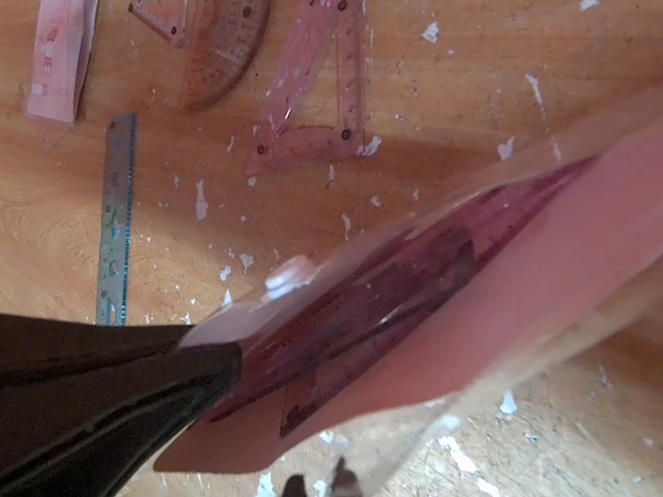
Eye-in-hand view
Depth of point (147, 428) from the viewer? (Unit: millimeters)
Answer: The depth is 122 millimeters.
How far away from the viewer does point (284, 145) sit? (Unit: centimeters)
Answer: Its depth is about 21.0 centimeters.
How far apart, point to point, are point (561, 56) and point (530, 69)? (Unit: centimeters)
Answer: Around 0.9 centimeters.
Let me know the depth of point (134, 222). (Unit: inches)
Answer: I'd say 10.9 inches.
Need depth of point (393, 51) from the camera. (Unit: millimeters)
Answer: About 180 millimeters from the camera.
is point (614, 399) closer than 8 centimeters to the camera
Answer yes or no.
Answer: no
